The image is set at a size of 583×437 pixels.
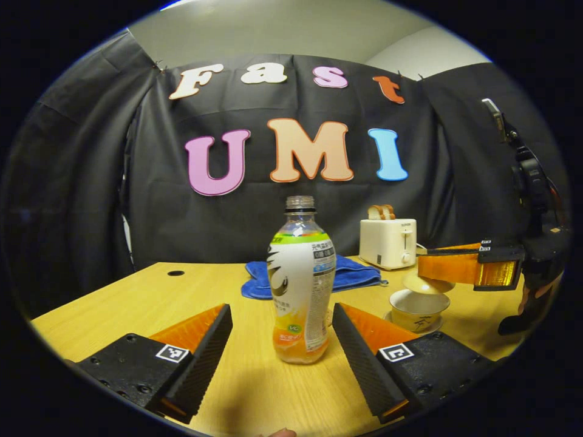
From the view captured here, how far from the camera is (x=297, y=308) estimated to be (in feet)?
0.513

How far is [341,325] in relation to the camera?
0.117 m

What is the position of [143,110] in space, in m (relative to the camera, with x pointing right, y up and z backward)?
(-0.709, 0.608, -0.594)

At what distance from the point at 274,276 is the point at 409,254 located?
0.485m

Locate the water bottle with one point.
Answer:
[302, 279]

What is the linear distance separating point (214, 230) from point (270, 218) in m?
0.223

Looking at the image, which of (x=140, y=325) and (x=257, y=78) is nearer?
(x=140, y=325)

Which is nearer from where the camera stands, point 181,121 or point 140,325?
point 140,325

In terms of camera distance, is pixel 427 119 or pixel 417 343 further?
pixel 427 119

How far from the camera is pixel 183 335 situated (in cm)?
8.0

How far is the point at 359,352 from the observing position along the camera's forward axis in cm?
7.5

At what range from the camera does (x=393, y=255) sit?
48.8 centimetres

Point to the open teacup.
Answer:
[419, 301]

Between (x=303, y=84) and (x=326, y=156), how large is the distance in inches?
18.11

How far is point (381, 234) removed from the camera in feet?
1.706

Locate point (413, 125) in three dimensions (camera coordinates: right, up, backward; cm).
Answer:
(65.9, 57.0, -77.9)

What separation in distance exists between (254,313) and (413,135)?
3.599 ft

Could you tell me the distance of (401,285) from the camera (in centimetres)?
37.9

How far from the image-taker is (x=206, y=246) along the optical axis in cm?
69.5
